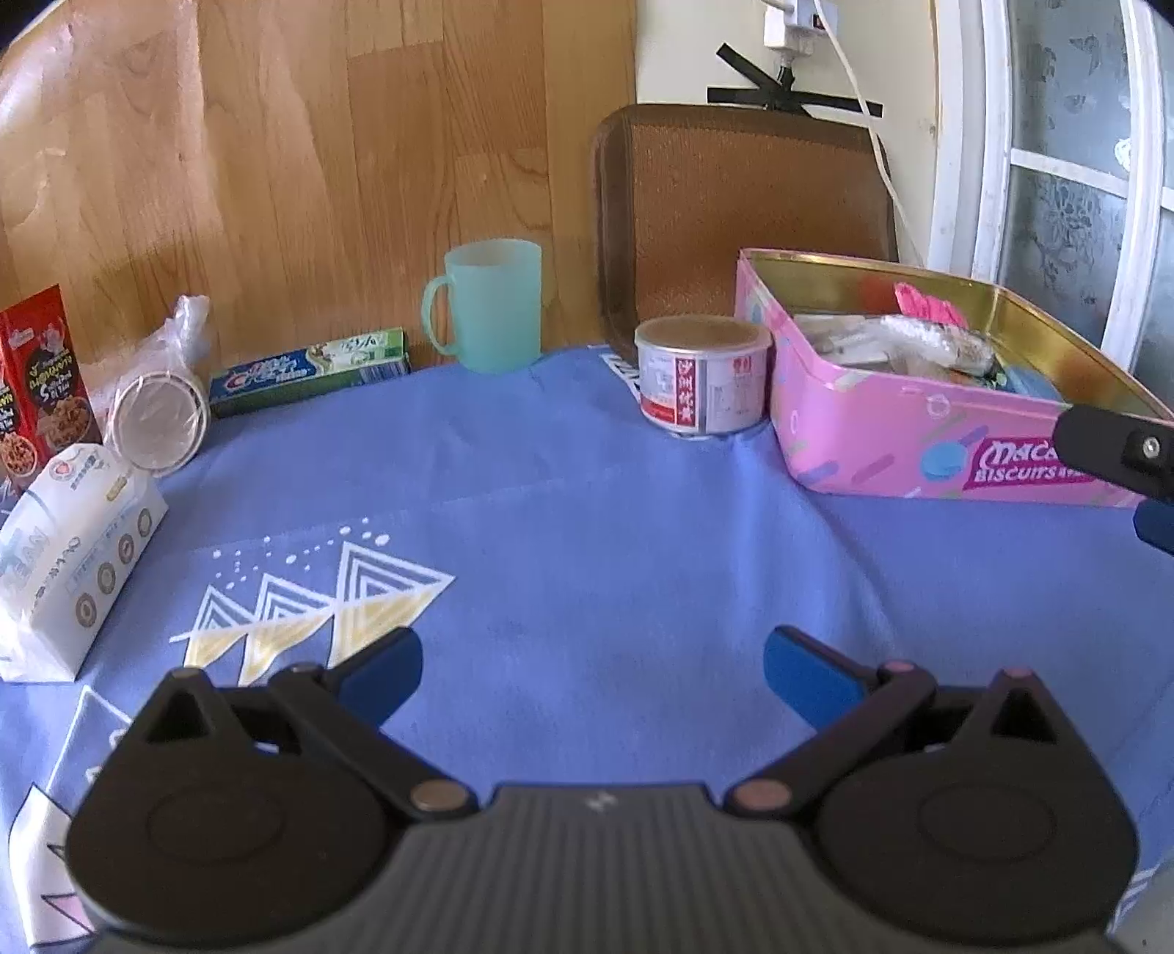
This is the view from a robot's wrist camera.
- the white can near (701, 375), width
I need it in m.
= 0.079
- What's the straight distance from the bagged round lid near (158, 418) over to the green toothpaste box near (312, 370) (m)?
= 0.149
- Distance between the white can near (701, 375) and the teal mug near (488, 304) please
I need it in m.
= 0.202
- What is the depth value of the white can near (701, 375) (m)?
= 0.298
